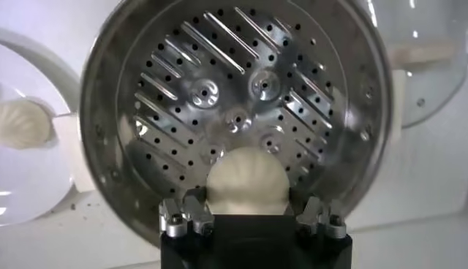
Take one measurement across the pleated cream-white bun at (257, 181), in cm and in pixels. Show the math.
Physical span ≈ 8.0 cm
Edges: (207, 181), (288, 181)
Span in pixels = 288 - 207 = 81 px
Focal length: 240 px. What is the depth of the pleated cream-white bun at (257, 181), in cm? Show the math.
Depth = focal length × physical span / span in pixels = 240 × 8.0 / 81 = 23.7 cm
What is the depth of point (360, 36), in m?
0.219
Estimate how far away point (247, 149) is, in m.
0.239
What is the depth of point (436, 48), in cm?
37.2
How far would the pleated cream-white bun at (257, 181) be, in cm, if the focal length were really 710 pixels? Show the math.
Depth = focal length × physical span / span in pixels = 710 × 8.0 / 81 = 70.1 cm
